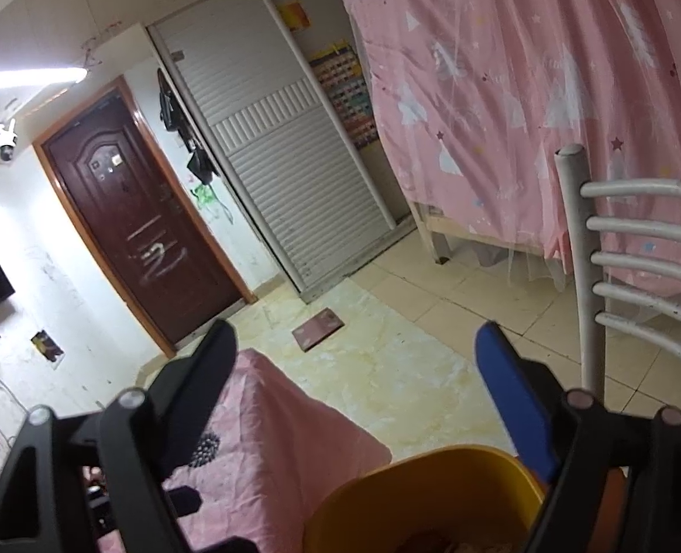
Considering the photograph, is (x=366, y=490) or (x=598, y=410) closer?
(x=598, y=410)

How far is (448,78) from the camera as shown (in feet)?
3.650

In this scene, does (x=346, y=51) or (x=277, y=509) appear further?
(x=346, y=51)

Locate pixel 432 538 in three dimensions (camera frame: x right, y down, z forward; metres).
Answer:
(0.115, 0.353, 0.374)

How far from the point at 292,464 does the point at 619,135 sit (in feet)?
3.181

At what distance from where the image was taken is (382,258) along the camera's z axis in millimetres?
2300

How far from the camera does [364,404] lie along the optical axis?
1.328 metres

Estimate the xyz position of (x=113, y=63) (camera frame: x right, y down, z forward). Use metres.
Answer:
(-1.570, -1.374, 1.753)

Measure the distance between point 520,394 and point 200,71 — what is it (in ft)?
7.198

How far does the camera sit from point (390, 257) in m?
2.264

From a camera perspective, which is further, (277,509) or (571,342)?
(571,342)

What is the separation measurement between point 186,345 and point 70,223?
133.9 cm

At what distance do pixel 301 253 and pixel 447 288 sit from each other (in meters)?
0.941

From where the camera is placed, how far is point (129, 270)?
246.2 centimetres

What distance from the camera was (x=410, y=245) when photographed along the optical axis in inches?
87.91

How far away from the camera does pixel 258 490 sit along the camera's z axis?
0.257m

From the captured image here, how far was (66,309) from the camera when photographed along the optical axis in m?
2.000

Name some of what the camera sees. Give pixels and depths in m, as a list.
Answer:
- bin [407,482]: 0.342 m
